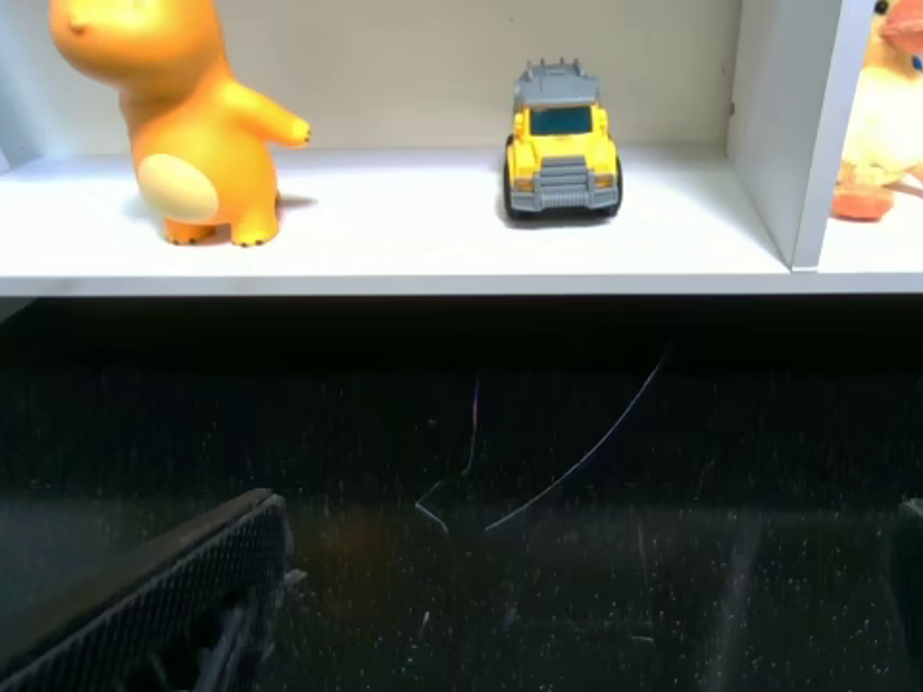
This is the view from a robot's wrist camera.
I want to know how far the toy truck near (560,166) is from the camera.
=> 317 millimeters.
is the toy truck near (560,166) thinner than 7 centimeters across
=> Yes.
